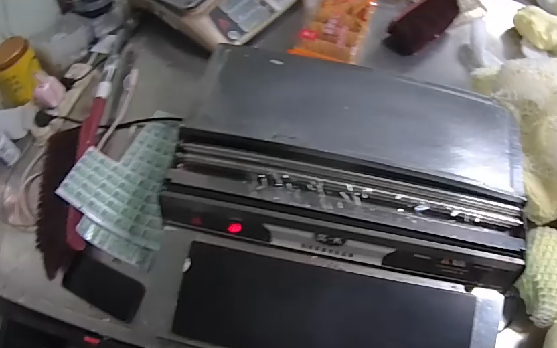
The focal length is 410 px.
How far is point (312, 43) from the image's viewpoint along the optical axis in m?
0.82

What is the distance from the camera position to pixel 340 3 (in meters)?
0.89

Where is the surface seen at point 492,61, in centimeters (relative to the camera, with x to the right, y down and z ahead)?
(49.0, -28.0, 85.3)

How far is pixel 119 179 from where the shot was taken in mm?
705

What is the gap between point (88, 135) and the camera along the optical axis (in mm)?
714

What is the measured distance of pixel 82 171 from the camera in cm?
67.5

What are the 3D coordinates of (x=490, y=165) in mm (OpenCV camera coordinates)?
(305, -19, 544)

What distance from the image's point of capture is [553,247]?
0.56 metres

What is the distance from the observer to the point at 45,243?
62.5 centimetres

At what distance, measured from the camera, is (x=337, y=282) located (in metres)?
0.52

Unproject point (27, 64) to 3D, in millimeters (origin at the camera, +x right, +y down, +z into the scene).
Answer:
(-551, -252, 757)

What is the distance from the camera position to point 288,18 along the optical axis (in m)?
0.93
